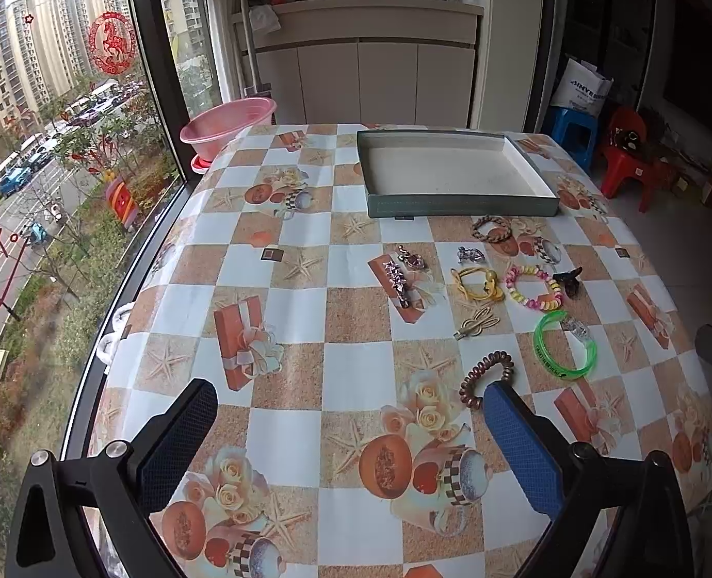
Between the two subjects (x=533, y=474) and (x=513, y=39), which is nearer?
(x=533, y=474)

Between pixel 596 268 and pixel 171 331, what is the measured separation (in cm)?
53.2

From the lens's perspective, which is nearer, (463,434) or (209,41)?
(463,434)

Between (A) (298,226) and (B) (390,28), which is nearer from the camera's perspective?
(A) (298,226)

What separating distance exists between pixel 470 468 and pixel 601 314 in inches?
9.80

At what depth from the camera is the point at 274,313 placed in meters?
0.32

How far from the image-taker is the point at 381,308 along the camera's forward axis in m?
0.32

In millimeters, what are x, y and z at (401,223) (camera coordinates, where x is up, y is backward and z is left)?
(85, -404, -59)

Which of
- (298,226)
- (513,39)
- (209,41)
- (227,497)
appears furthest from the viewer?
(209,41)

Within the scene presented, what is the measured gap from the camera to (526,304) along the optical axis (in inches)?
12.28

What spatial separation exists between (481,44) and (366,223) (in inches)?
56.06

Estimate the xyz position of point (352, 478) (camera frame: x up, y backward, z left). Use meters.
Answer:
(-0.147, -0.217, 0.002)

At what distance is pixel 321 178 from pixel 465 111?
1398 millimetres

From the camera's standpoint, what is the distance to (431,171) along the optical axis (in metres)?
0.48

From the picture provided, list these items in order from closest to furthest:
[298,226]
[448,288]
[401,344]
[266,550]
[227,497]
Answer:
[266,550], [227,497], [401,344], [448,288], [298,226]

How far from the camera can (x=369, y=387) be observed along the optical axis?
266 millimetres

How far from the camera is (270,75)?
50.83 inches

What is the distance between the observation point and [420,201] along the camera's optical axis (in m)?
0.39

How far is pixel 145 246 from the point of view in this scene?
99.1 centimetres

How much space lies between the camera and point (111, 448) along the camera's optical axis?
0.06 metres

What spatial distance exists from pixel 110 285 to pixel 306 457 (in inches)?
38.40

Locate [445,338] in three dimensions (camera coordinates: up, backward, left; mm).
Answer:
(-48, -296, -86)

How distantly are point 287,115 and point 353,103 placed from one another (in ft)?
1.17
